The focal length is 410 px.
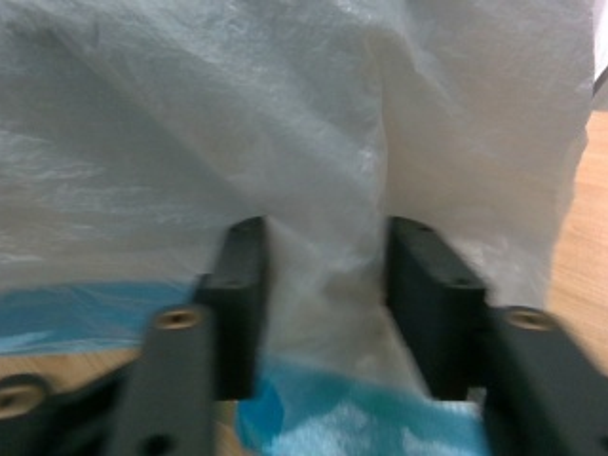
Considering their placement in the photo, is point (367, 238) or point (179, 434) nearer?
point (179, 434)

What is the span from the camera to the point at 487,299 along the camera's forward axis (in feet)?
0.24

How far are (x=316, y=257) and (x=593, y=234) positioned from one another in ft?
0.86

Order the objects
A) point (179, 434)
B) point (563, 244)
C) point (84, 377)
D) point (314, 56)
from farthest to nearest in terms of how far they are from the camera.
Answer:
1. point (563, 244)
2. point (84, 377)
3. point (314, 56)
4. point (179, 434)

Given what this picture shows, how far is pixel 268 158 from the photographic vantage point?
105 millimetres

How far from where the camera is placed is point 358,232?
10.8 centimetres

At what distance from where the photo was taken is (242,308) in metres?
0.07

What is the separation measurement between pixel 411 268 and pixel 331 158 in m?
0.03

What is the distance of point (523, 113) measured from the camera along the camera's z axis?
10.9 cm

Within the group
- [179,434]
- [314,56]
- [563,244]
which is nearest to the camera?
[179,434]

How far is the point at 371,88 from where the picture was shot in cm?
9.9

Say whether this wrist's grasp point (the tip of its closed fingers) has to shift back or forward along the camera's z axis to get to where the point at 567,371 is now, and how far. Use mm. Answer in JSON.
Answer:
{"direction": "back", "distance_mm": 54}

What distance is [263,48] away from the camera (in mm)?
99

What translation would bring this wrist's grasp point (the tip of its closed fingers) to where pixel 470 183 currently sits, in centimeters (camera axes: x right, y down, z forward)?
(4.2, -1.9, 0.6)

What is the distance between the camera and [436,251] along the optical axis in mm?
87

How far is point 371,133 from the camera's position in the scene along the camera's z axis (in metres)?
0.10

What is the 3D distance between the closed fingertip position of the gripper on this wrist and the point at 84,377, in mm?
206

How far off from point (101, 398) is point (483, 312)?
64 millimetres

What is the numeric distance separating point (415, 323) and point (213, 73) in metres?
0.07

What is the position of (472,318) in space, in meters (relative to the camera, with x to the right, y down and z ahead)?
(0.029, 0.016, 0.073)

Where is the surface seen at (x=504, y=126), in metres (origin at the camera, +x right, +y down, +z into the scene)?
(0.053, -0.027, 0.111)

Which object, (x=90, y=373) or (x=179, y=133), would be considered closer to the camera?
(x=179, y=133)

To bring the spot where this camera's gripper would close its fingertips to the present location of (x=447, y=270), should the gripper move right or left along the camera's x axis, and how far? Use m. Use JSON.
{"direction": "right", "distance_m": 0.021}

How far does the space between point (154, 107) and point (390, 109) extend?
0.193 feet

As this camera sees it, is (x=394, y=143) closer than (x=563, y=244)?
Yes

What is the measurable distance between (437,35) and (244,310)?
83 millimetres

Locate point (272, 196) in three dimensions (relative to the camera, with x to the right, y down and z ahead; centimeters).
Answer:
(-0.8, -0.8, 10.9)
